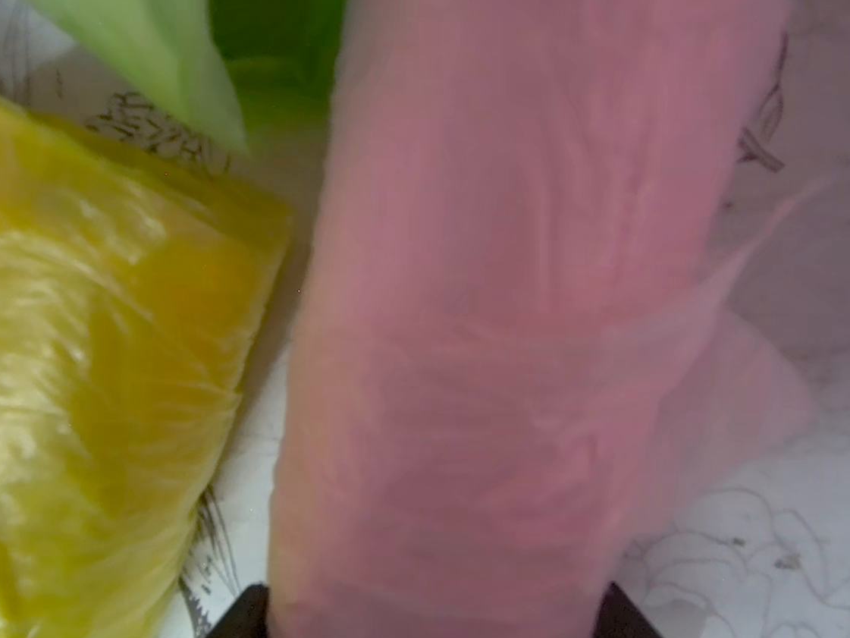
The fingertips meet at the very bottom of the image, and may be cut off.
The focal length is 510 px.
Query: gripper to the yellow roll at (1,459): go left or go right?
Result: Left.
